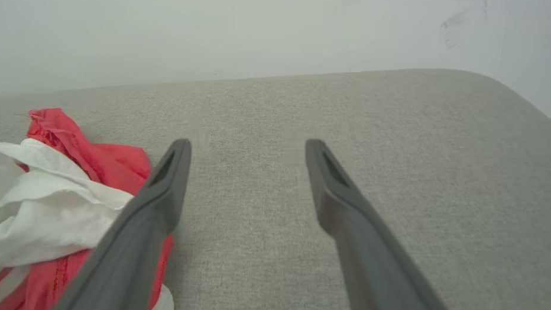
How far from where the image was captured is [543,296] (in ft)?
0.657

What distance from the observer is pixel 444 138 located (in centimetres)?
31.8

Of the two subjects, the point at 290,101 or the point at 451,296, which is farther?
the point at 290,101

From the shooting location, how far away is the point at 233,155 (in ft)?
0.976

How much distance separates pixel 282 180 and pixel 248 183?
0.032 metres

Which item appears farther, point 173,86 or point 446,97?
point 173,86

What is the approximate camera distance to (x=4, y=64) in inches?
22.58

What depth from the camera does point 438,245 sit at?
22.7 cm

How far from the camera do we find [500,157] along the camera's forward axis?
29.5 centimetres

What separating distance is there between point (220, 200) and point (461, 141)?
0.253 meters

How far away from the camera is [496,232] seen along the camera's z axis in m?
0.234

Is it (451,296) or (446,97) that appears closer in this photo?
(451,296)

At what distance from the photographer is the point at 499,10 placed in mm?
537

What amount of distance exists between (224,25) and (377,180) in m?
0.430

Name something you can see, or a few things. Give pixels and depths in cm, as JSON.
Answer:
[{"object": "garment", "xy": [47, 205], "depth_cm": 14.6}]

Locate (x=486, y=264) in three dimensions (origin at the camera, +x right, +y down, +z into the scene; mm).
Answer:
(146, 76, 216)

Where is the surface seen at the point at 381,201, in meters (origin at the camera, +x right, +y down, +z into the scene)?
(0.088, 0.038, 0.256)

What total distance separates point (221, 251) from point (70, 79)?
62.6cm
